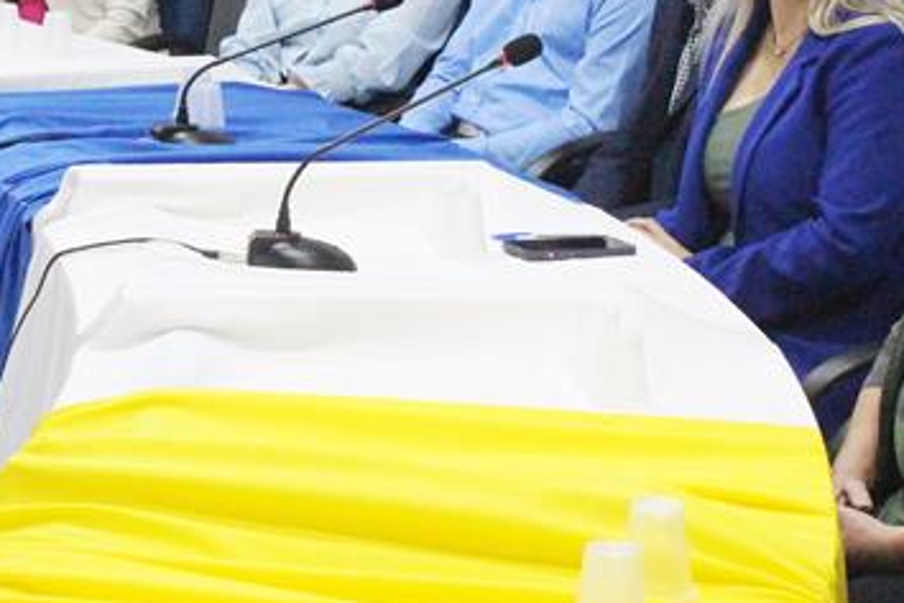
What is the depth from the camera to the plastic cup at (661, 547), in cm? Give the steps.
Edge pixels: (651, 494), (667, 600)
True size across the view ≈ 7.6 cm
Size in the image = √((667 − 651)² + (600 − 494)²) = 107 px
Focal length ≈ 2850 px
Distance = focal length × true size / size in the image = 2850 × 7.6 / 107 = 202.4 cm
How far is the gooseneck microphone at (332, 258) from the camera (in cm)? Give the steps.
Edge pixels: (524, 33), (315, 272)
True size across the view ≈ 32.6 cm
Size in the image = √((524 − 315)² + (272 − 33)²) = 317 px
Distance = focal length × true size / size in the image = 2850 × 32.6 / 317 = 293.1 cm
